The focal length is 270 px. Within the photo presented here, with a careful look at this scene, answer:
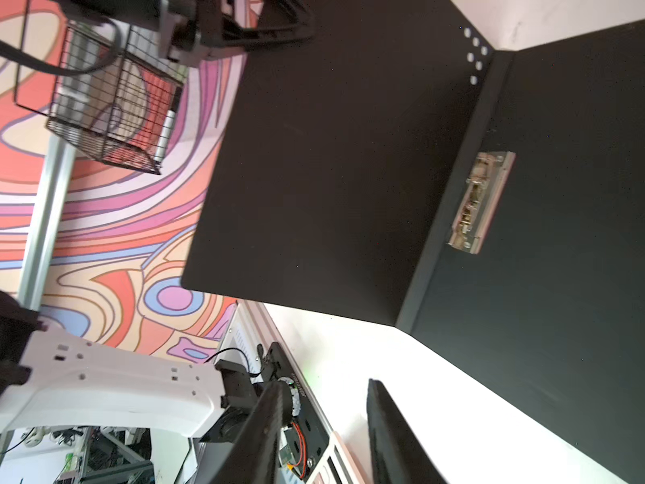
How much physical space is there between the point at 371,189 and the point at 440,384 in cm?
19.7

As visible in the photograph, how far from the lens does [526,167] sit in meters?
0.256

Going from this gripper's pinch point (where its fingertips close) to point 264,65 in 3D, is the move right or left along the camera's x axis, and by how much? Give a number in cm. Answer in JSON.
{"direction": "left", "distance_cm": 4.0}

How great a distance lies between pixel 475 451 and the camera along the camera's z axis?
0.797 ft

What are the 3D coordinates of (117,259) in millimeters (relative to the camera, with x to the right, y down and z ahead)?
(-390, 31, 515)

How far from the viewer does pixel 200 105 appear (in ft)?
1.609

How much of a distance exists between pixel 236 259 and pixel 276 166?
74mm

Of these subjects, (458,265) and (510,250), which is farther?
(458,265)

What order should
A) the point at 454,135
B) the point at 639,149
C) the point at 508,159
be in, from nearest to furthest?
the point at 639,149 → the point at 508,159 → the point at 454,135

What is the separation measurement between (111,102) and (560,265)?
594 mm

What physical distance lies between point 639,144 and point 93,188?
67.3 centimetres

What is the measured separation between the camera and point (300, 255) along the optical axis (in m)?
0.237

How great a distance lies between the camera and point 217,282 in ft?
0.683

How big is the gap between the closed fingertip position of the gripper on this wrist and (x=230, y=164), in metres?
0.157

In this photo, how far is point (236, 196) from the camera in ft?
0.660

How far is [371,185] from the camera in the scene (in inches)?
10.17

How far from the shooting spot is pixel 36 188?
41.5 centimetres

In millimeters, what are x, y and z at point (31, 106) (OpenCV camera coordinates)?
(-412, -180, 380)

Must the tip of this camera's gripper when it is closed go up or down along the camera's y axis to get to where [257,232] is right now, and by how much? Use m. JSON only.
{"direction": "up", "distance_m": 0.057}

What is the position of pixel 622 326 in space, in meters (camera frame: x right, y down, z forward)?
(0.210, 0.055, 0.192)

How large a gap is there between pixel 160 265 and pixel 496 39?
643mm

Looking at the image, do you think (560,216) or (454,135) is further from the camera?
(454,135)

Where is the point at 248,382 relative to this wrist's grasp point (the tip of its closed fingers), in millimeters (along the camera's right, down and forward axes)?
(-100, 129, 277)

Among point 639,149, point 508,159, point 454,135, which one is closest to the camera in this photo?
point 639,149

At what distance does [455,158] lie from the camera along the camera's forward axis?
0.309 metres

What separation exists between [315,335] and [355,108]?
0.322 meters

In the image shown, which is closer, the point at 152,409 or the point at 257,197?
the point at 257,197
